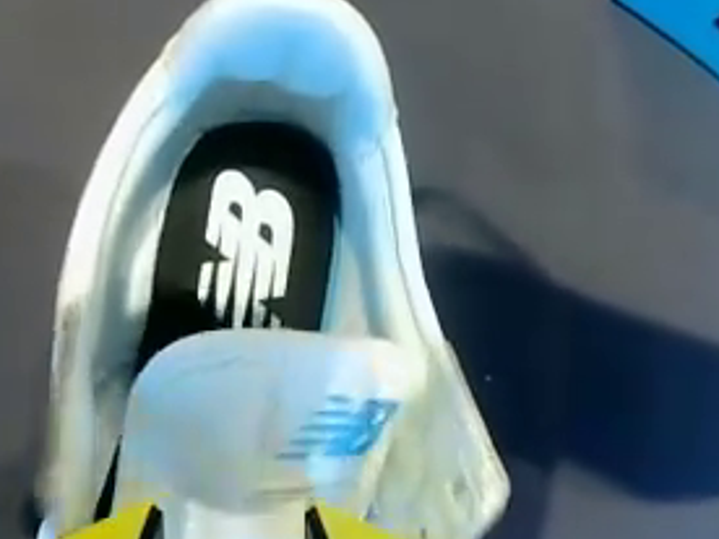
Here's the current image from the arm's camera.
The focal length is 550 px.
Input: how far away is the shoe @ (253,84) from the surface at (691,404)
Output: It comes to 32 cm.
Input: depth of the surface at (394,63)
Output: 26 cm.
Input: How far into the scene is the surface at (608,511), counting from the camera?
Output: That's 26 cm.
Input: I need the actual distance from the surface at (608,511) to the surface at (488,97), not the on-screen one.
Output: Around 23 cm.
